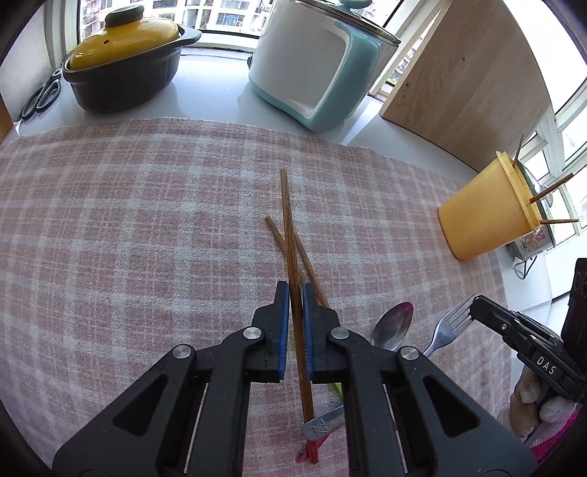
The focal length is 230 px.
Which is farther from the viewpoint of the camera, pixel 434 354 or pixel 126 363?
pixel 434 354

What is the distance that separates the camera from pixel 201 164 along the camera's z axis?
186 mm

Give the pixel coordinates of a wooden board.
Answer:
(466,73)

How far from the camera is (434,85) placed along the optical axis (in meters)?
0.293

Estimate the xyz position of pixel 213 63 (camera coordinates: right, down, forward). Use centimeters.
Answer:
(-12.9, -26.9, 27.1)

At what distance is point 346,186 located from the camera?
236mm

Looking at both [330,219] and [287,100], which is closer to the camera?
[330,219]

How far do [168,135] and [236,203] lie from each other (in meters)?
0.106

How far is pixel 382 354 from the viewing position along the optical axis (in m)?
0.070

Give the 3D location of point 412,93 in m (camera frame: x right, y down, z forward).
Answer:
(0.215, -0.252, 0.313)

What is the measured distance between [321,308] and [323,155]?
0.633 ft

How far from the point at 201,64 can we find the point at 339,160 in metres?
0.272

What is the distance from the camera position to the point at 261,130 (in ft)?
0.750

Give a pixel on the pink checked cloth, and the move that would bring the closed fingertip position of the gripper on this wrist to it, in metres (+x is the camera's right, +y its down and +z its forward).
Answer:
(128, 220), offset (-0.130, -0.044, 0.012)

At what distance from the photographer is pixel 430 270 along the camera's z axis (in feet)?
0.771

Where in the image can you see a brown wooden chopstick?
[287,228]

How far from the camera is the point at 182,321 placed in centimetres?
13.2

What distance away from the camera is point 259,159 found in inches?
8.29

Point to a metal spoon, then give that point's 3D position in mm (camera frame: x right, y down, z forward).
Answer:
(393, 327), at (83, 80, 165)

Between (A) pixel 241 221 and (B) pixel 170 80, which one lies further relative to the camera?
(B) pixel 170 80

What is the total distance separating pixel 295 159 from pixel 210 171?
0.089 meters

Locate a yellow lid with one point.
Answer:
(130,42)
